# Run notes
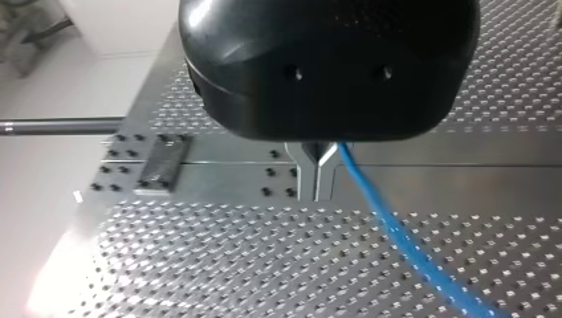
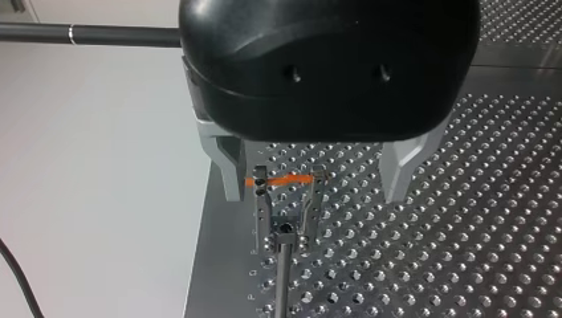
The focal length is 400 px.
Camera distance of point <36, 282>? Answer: approx. 12.9 inches
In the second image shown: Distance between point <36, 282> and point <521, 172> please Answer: approx. 18.2 inches
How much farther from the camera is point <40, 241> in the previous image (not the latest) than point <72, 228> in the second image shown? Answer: 42.7 inches
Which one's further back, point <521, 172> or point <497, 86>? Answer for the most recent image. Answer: point <497, 86>
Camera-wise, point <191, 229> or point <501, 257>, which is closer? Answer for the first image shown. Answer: point <501, 257>
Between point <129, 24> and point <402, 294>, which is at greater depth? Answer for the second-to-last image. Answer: point <129, 24>
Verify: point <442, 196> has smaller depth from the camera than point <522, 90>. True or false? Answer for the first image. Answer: true
